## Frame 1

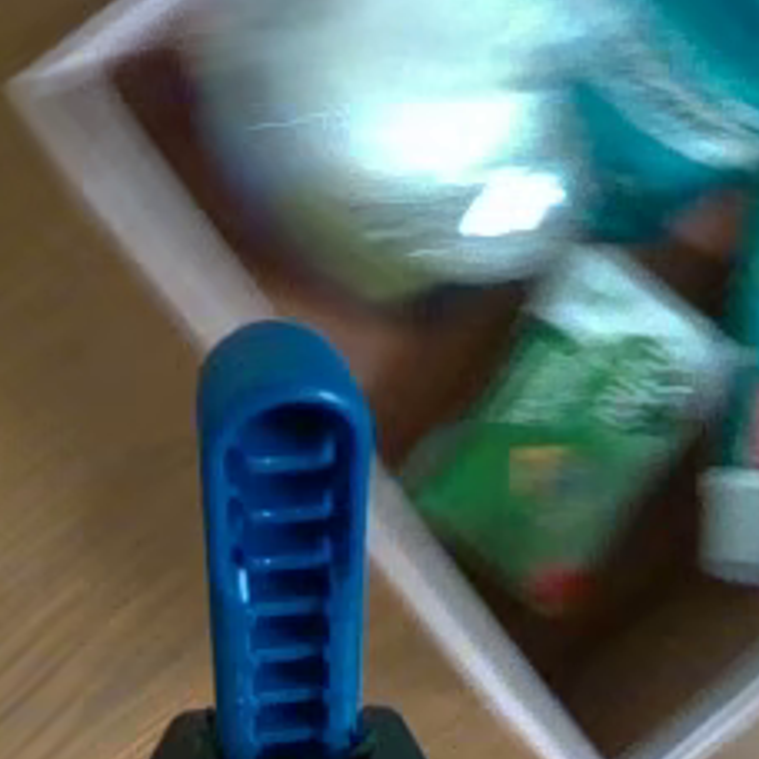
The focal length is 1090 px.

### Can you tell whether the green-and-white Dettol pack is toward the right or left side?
right

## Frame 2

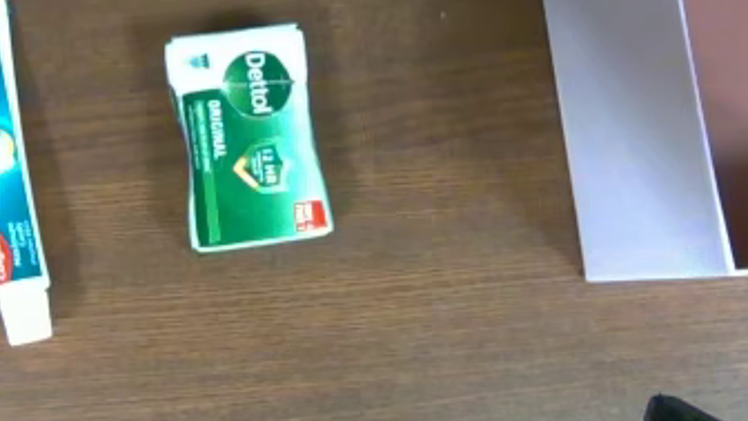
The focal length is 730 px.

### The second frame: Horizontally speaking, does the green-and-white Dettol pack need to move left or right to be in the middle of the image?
right

